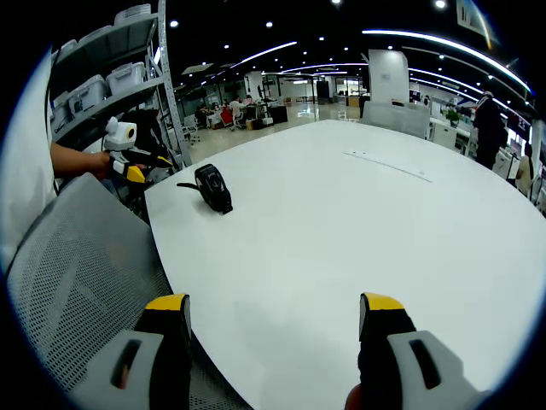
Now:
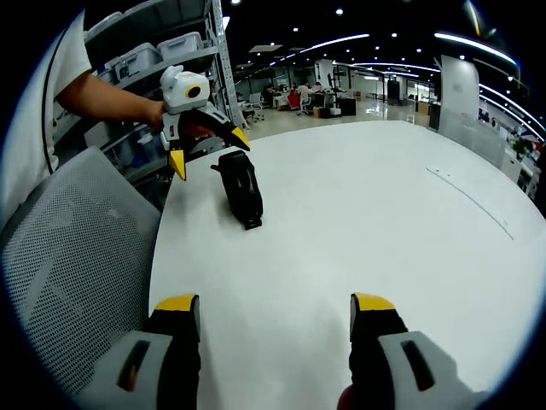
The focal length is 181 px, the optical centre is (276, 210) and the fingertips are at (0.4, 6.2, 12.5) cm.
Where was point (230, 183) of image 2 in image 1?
[209, 184]
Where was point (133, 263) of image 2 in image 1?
[141, 265]
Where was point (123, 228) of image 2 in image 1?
[124, 236]
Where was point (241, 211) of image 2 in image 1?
[218, 204]
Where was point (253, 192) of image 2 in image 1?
[223, 189]
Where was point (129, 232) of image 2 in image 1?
[130, 240]
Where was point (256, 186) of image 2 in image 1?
[224, 185]
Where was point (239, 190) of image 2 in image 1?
[215, 189]
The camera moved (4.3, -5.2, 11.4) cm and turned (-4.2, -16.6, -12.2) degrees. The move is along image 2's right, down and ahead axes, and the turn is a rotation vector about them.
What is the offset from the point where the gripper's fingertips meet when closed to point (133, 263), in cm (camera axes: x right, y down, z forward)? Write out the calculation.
In image 1: (141, 265)
Lens distortion: too large to triangulate
Depth: about 19.6 cm
Right of the camera: about -21.0 cm
Down from the camera: about 7.7 cm
From the fingertips = (right, down, depth) - fingertips = (-21.0, 7.7, 19.6) - (0.4, 6.2, 12.5) = (-21.4, 1.5, 7.1) cm
Would the fingertips close on that exact spot? no
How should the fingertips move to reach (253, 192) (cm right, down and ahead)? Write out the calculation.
In image 1: (223, 189)
Lens distortion: too large to triangulate
Depth: about 23.2 cm
Right of the camera = (x - centre x) * depth / focal length = (253 - 276) * 23.2 / 181 = -2.9 cm
Down from the camera = (y - centre y) * depth / focal length = (192 - 210) * 23.2 / 181 = -2.3 cm
From the fingertips = (right, down, depth) - fingertips = (-2.9, -2.3, 23.2) - (0.4, 6.2, 12.5) = (-3.3, -8.5, 10.7) cm
Would the fingertips close on that exact spot? no
